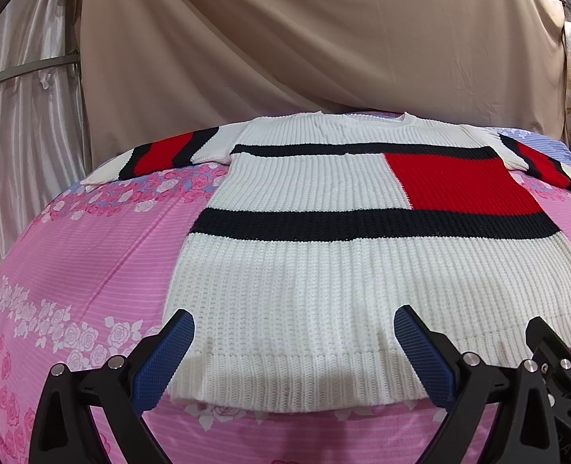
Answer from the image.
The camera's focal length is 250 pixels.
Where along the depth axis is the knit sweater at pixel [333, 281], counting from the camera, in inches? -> 6.0in
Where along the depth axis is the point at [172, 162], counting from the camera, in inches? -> 15.1in
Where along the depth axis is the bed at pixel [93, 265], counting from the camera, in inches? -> 8.3in
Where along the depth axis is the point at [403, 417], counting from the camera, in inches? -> 3.6in
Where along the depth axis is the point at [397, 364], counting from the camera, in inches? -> 4.3in
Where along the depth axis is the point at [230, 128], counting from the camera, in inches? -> 17.9in
